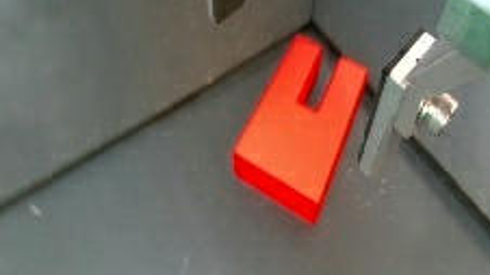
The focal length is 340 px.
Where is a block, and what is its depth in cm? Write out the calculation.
Pixel: (295, 128)
Opposite edges: (259, 102), (343, 148)
Size in the image = sqrt((343 - 259)^2 + (148 - 102)^2) = 96 px
Physical size: about 6.3 cm
Depth = focal length * physical size / size in the image = 340 * 6.3 / 96 = 22.3 cm
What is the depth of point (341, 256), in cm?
22.0
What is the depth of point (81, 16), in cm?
22.9
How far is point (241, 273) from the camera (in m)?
0.21
